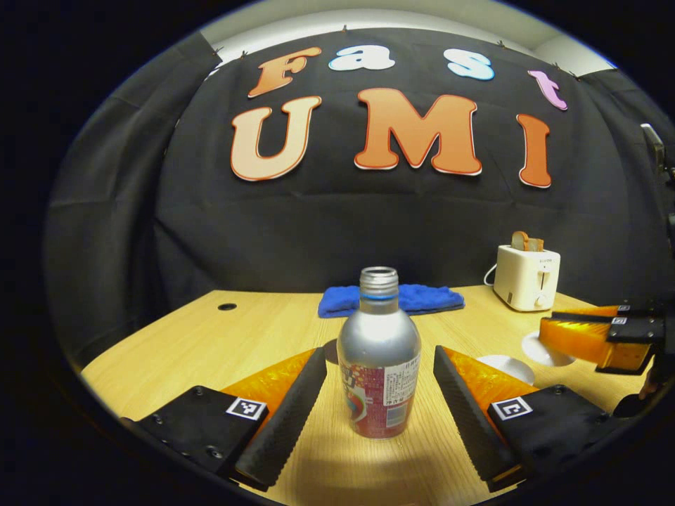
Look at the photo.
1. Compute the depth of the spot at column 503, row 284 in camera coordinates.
Around 47.7 centimetres.
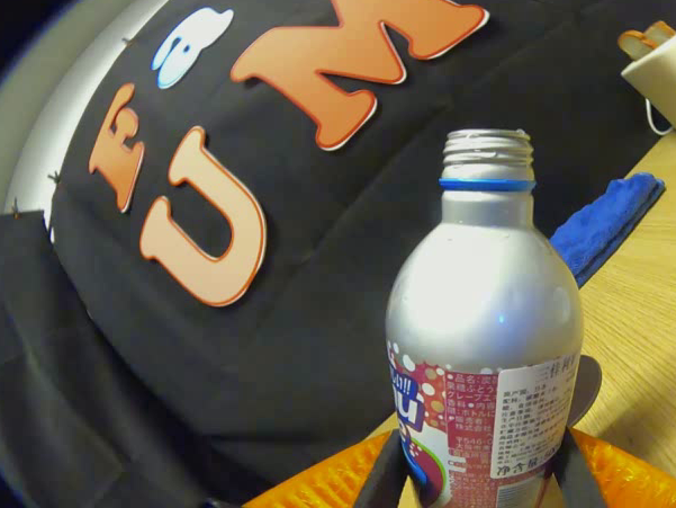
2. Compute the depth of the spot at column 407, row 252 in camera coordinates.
Around 55.2 centimetres.
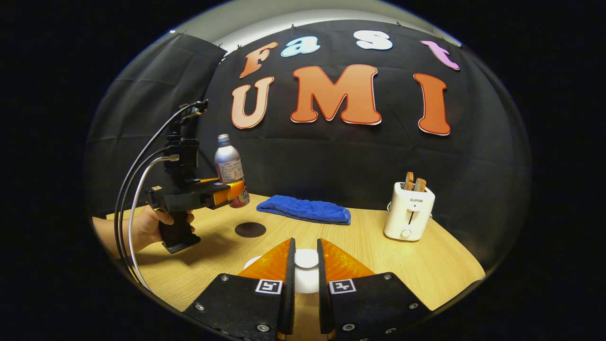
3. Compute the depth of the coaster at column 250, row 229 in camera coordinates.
Around 42.9 centimetres.
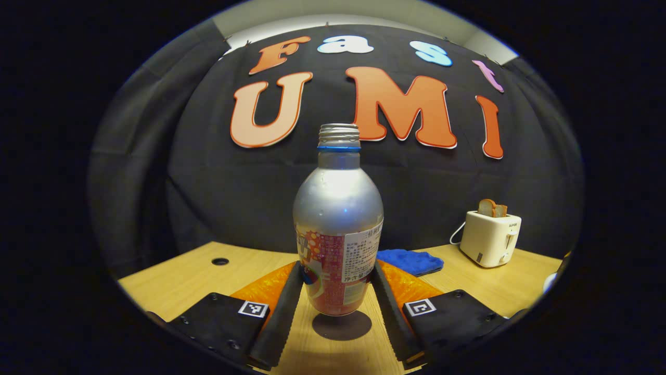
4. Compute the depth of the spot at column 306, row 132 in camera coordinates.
Around 43.8 centimetres.
